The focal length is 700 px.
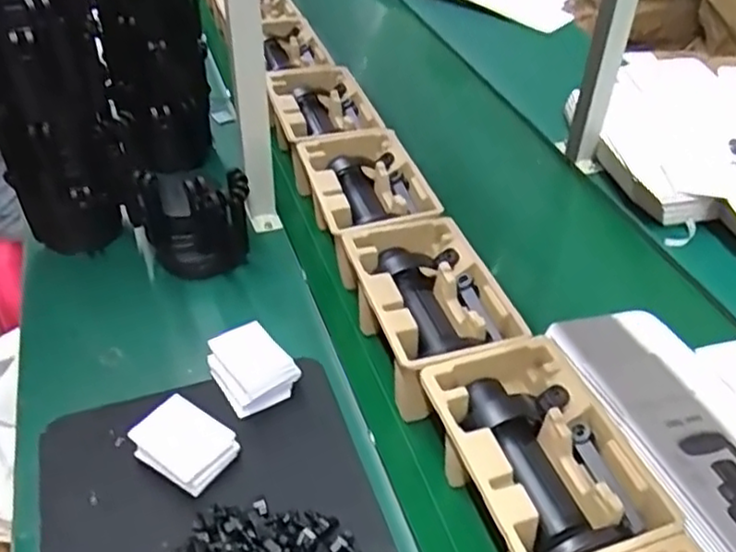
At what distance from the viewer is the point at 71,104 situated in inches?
34.21

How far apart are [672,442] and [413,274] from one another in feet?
1.097

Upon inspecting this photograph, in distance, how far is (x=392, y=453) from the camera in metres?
0.852

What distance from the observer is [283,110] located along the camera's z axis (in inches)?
43.62

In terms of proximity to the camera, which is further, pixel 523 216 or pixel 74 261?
pixel 523 216

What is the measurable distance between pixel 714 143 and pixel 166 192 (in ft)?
2.795

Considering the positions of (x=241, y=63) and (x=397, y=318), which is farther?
(x=241, y=63)

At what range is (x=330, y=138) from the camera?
1.063m

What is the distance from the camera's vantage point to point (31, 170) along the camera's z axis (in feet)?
2.779

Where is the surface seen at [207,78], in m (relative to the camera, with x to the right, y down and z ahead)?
(-0.263, -0.324, 1.154)

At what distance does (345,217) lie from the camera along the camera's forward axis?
0.900 meters

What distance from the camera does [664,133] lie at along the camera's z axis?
117.3 centimetres

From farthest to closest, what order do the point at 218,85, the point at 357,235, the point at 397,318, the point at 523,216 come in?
1. the point at 523,216
2. the point at 218,85
3. the point at 357,235
4. the point at 397,318

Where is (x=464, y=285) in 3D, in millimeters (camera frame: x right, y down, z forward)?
(112, 11, 807)

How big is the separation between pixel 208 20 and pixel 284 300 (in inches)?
38.54

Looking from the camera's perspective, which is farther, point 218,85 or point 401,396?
point 218,85

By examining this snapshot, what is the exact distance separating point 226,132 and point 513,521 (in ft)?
3.162

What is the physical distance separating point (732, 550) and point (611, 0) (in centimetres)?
78.0

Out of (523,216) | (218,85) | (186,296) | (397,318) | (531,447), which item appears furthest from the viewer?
(523,216)

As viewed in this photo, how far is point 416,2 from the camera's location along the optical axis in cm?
226.9

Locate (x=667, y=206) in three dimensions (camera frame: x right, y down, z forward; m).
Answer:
(0.443, -0.103, 1.026)

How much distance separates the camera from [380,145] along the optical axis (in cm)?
101.1

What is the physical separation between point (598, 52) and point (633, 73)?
27.6 cm
